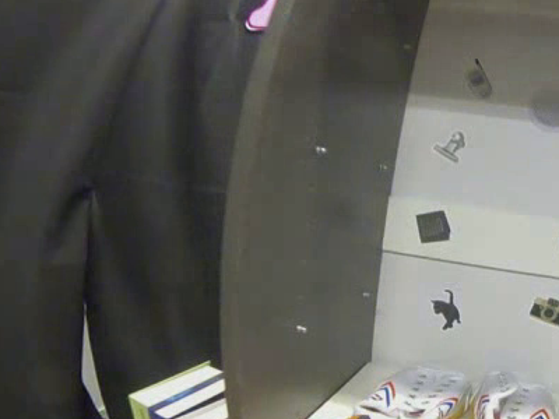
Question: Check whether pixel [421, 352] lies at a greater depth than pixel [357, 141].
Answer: yes

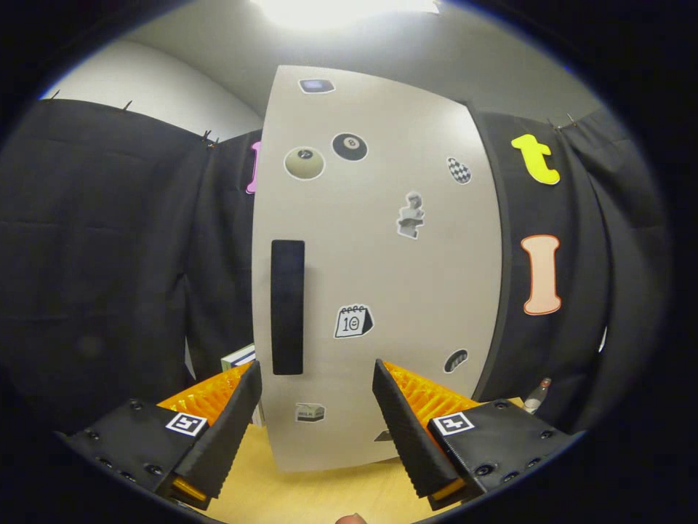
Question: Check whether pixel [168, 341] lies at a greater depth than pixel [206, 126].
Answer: no

